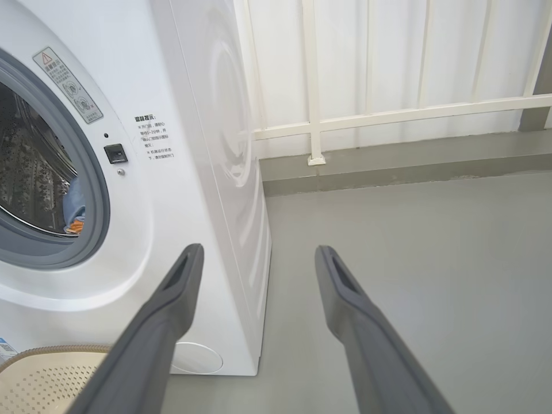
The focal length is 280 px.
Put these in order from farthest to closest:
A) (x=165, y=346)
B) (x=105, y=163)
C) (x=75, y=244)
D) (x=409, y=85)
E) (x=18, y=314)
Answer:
(x=409, y=85), (x=18, y=314), (x=75, y=244), (x=105, y=163), (x=165, y=346)

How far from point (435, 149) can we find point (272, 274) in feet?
2.726

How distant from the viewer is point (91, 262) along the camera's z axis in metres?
0.407

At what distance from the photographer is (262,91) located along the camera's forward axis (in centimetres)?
105.8

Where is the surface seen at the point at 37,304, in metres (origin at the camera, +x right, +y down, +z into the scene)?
(-0.414, 0.171, 0.446)

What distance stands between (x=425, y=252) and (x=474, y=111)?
0.643 m

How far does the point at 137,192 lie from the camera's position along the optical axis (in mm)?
337

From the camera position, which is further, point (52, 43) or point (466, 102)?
point (466, 102)

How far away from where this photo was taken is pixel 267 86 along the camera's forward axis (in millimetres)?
1050

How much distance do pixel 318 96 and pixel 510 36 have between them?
65.2 centimetres

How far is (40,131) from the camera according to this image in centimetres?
64.3

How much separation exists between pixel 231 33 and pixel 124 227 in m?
0.382

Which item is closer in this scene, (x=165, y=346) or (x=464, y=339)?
(x=165, y=346)

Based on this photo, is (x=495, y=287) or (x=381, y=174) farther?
(x=381, y=174)

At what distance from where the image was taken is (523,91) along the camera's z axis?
3.441 feet

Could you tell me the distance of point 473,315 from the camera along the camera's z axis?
0.584 meters

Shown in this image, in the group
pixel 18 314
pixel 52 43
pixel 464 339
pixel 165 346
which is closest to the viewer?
pixel 165 346

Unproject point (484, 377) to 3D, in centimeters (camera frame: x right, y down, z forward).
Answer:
(34.8, 28.5, 48.3)

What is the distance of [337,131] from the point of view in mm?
1199

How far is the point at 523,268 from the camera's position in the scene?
0.667 meters

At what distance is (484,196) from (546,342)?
530mm

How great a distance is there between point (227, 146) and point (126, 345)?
15.23 inches

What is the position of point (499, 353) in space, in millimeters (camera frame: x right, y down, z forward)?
(393, 259, 512)
